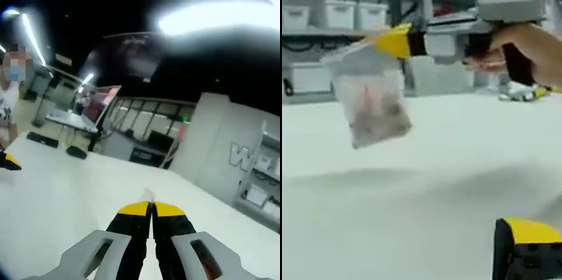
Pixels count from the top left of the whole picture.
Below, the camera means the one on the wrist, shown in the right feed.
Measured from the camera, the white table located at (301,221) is 8.0 in away.
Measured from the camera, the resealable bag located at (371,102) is 12.0 in away.
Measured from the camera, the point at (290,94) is 90.4 in away.
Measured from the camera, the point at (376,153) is 16.3 in away.
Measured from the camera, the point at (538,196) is 10.6 in away.
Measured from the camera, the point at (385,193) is 10.9 in away.
